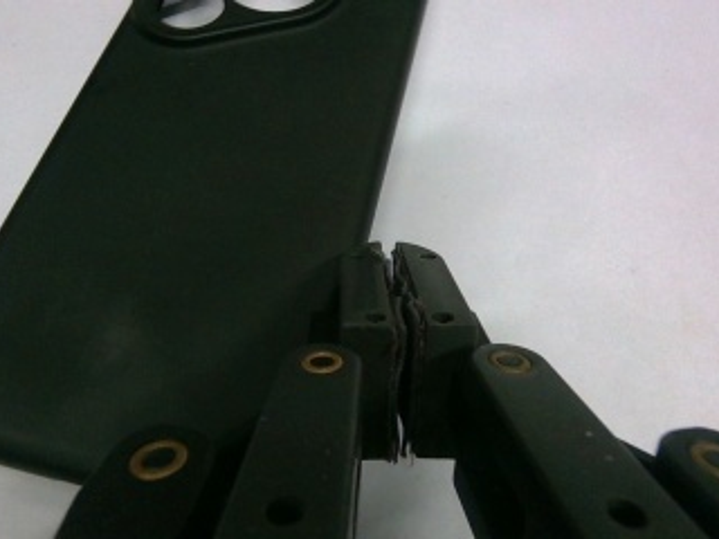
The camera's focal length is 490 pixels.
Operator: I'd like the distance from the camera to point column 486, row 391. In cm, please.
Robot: 6.3 centimeters
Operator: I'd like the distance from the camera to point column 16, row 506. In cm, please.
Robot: 9.1 centimeters
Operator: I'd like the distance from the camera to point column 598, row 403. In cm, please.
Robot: 10.9 centimeters
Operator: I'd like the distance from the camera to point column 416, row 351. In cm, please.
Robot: 7.4 centimeters
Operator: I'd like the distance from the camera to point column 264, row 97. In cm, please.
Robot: 12.1 centimeters
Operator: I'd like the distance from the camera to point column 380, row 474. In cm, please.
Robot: 9.9 centimeters
